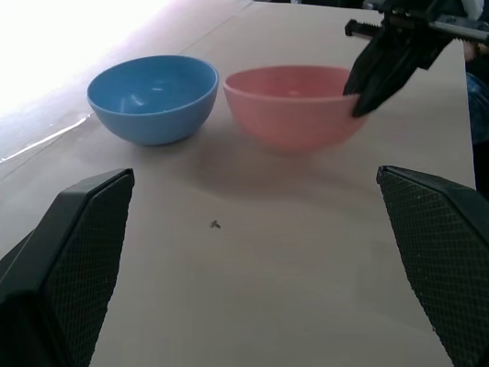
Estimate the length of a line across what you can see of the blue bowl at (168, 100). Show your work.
True size ≈ 12.2 cm
Opposite edges: (88, 100), (214, 100)
Size in pixels = 214 - 88 = 126 px
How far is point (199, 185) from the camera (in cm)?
30.1
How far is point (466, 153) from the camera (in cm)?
31.1
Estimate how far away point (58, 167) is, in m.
0.341
